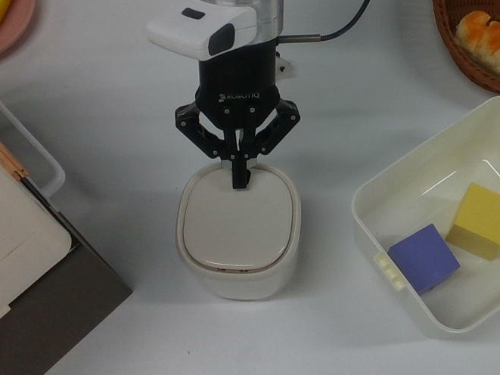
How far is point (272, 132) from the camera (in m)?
0.698
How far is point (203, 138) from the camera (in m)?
0.683
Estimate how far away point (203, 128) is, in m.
0.694
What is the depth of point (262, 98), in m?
0.674
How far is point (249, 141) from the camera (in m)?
0.690
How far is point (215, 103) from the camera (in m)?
0.665
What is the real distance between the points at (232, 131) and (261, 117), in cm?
3.2
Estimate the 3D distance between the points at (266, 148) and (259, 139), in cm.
1.6
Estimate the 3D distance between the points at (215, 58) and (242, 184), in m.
0.161
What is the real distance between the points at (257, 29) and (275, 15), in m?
0.023
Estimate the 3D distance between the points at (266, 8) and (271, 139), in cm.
15.4
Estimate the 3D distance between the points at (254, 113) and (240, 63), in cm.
6.7
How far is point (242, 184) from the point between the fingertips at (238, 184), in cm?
1.3
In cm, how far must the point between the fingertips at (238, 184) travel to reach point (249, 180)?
1.6
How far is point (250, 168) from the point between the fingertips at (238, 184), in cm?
2.7
